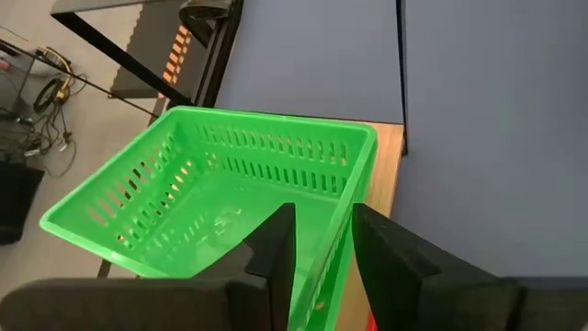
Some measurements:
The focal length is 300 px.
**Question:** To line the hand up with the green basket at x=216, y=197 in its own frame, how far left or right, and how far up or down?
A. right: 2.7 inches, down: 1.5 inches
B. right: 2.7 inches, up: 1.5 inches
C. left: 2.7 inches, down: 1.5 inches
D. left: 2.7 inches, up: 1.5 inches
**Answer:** C.

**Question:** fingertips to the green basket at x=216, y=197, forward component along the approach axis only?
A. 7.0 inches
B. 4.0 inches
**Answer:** B.

